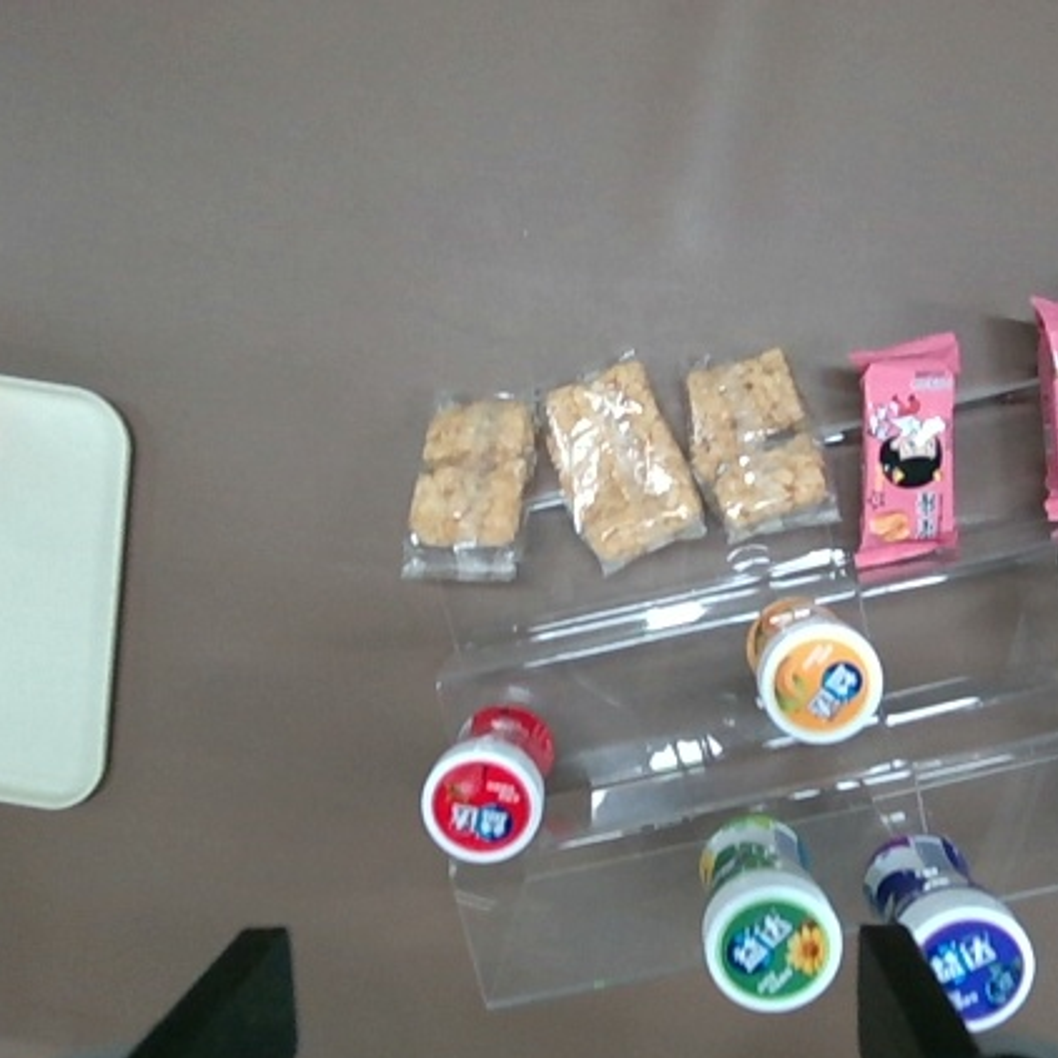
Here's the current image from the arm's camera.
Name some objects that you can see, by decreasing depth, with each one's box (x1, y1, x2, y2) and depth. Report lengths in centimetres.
- wrapped cracker pack: [404, 396, 537, 582]; 54.7 cm
- wrapped cracker pack: [544, 356, 704, 574]; 54.4 cm
- wrapped cracker pack: [687, 348, 837, 544]; 53.9 cm
- pink snack package: [852, 333, 960, 569]; 52.2 cm

